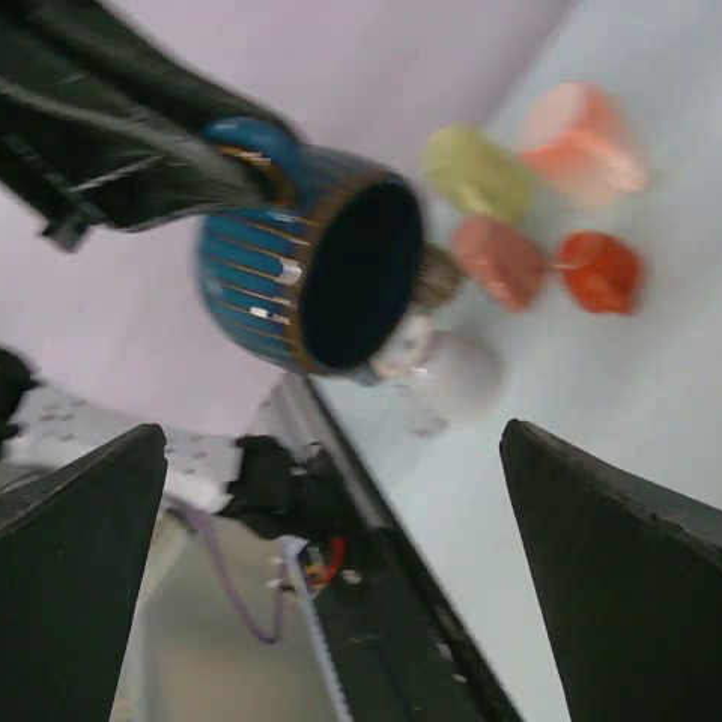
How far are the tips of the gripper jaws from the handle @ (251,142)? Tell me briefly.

My estimate: 90 millimeters.

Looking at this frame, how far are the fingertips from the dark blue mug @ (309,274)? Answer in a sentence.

Distance is 60 millimeters.

